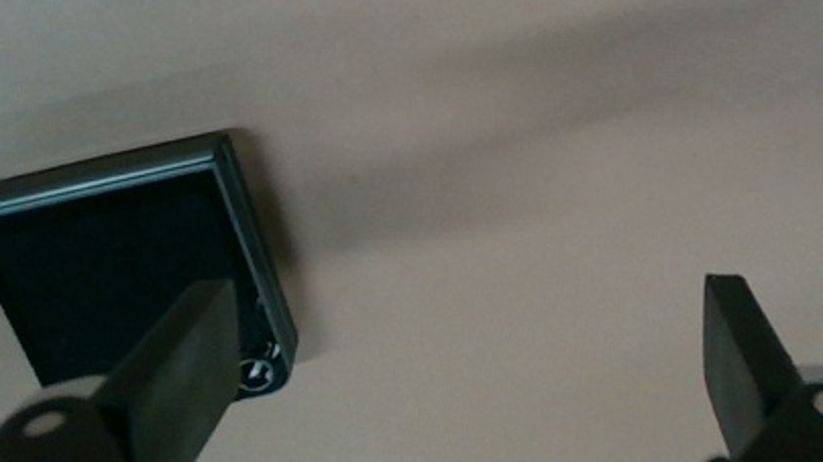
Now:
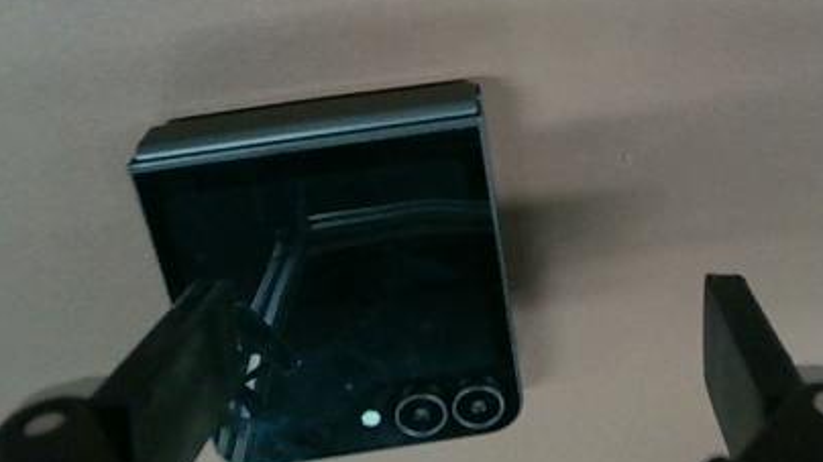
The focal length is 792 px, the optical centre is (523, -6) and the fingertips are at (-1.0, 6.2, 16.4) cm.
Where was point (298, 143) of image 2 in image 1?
[84, 191]
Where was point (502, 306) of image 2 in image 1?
[256, 296]
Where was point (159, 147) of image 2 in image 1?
out of view
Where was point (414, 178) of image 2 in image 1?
[172, 209]
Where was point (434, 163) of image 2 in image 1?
[184, 198]
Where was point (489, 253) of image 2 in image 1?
[240, 258]
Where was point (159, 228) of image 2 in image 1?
out of view
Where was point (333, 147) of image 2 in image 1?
[108, 192]
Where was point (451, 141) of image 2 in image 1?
[193, 182]
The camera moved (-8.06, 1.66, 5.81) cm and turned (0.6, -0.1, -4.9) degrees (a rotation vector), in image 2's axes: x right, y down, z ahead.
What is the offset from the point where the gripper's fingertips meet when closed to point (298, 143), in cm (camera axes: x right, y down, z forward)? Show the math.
Same point in image 1: (84, 191)
Lens distortion: small
Corrected for the turn = (84, 191) rotated by (-0.6, 0.1, 4.9) degrees = (69, 161)
Shift in x = 69 - 298 = -229 px
Pixels from centre = 69 - 523 = -454 px
Depth = (focal length * move right - pixels from centre * move ahead) / shift = (792 * (-8.06) - (-454) * 5.81) / (-229) = (-6383.52 - (-2637.74)) / (-229) = -3745.78 / (-229) = 16.4 cm
Right of the camera = (x - centre x) * depth / focal length = (298 - 523) * 16.4 / 792 = -4.7 cm
Down from the camera = (y - centre y) * depth / focal length = (143 - (-6)) * 16.4 / 792 = 3.1 cm
From the fingertips = (right, down, depth) - fingertips = (-4.7, 3.1, 16.4) - (-1.0, 6.2, 16.4) = (-3.7, -3.1, 0.0) cm
Is that point where the fingertips would close? no
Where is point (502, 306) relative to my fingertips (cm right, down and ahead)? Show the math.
Same point in image 1: (256, 296)
Lens distortion: small
Corrected for the turn = (256, 296) rotated by (-0.6, 0.1, 4.9) degrees = (231, 281)
Shift in x = 231 - 502 = -271 px
Pixels from centre = 231 - 523 = -292 px
Depth = (focal length * move right - pixels from centre * move ahead) / shift = (792 * (-8.06) - (-292) * 5.81) / (-271) = (-6383.52 - (-1696.52)) / (-271) = -4687 / (-271) = 17.3 cm
Right of the camera = (x - centre x) * depth / focal length = (502 - 523) * 17.3 / 792 = -0.5 cm
Down from the camera = (y - centre y) * depth / focal length = (306 - (-6)) * 17.3 / 792 = 6.8 cm
From the fingertips = (right, down, depth) - fingertips = (-0.5, 6.8, 17.3) - (-1.0, 6.2, 16.4) = (0.5, 0.6, 0.9) cm
Is that point where the fingertips would close? maybe
